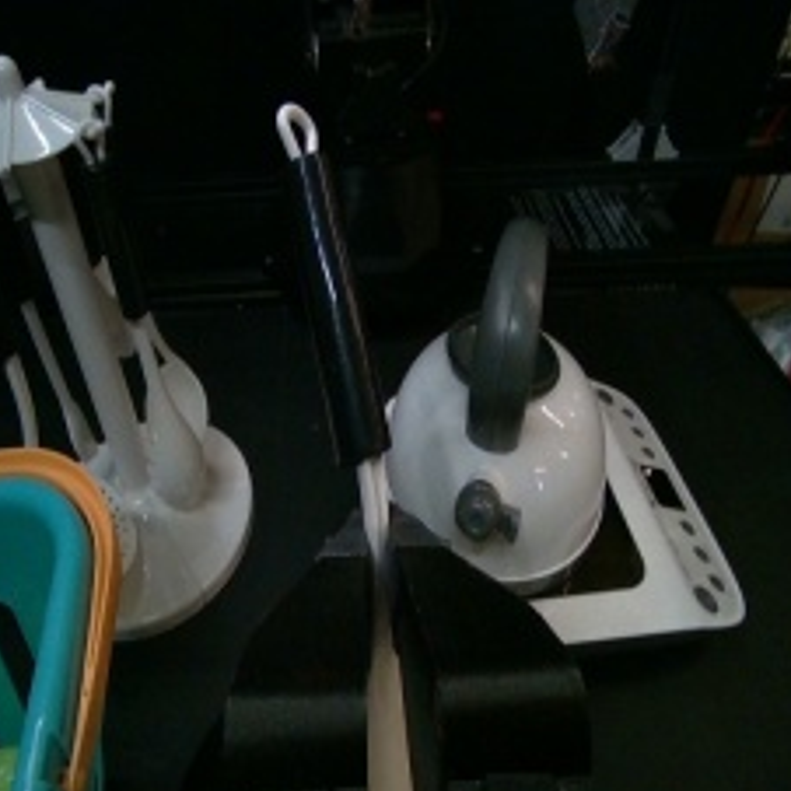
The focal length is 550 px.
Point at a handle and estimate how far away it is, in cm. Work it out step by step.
Pixel: (502, 362)
Edge pixels: (476, 330), (538, 338)
Span in the image = √((538 - 476)² + (338 - 330)²) = 63 px
True span ≈ 2.6 cm
Depth = focal length · true span / span in the image = 550 · 2.6 / 63 = 22.7 cm
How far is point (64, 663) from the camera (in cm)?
15.4
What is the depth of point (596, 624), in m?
0.271
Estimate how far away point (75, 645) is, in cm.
15.9
